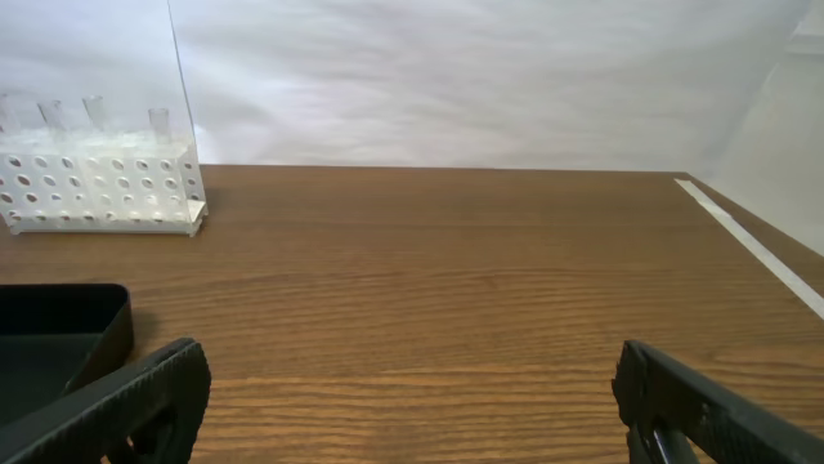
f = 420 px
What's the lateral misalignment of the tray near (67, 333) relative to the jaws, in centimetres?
Should be 26.8 centimetres to the left.
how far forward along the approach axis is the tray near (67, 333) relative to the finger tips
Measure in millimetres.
About 136 millimetres.
